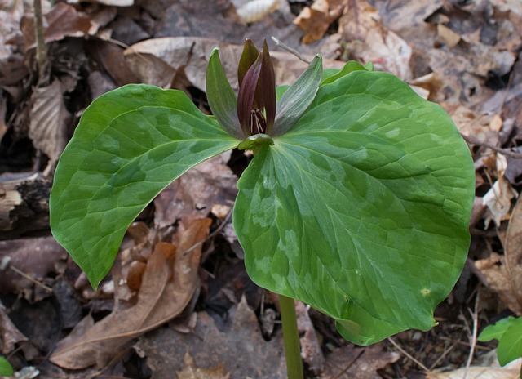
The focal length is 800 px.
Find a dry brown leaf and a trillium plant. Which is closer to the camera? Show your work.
Dry brown leaf: at (149, 304), depth ≈ 41.8 cm
Trillium plant: at (298, 190), depth ≈ 30.6 cm
Depths: 30.6 < 41.8
Closer: trillium plant
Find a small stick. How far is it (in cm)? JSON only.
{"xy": [211, 234], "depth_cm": 44.7}
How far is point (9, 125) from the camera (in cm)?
51.3
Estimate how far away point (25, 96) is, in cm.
52.5
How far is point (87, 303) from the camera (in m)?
0.436
